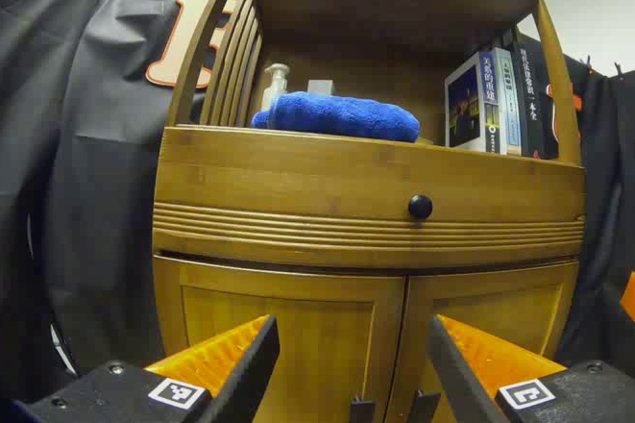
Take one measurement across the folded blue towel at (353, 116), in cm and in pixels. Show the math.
Real size ≈ 17.4 cm
Edge pixels: (268, 109), (419, 123)
Size in pixels = √((419 − 268)² + (123 − 109)²) = 152 px
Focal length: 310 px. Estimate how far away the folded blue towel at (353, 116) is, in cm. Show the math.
Depth = focal length × real size / size in pixels = 310 × 17.4 / 152 = 35.5 cm
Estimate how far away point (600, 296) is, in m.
0.459
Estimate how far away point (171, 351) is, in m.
0.248
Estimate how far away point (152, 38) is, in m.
0.561
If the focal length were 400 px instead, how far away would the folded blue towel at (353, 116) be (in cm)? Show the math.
Depth = focal length × real size / size in pixels = 400 × 17.4 / 152 = 45.8 cm
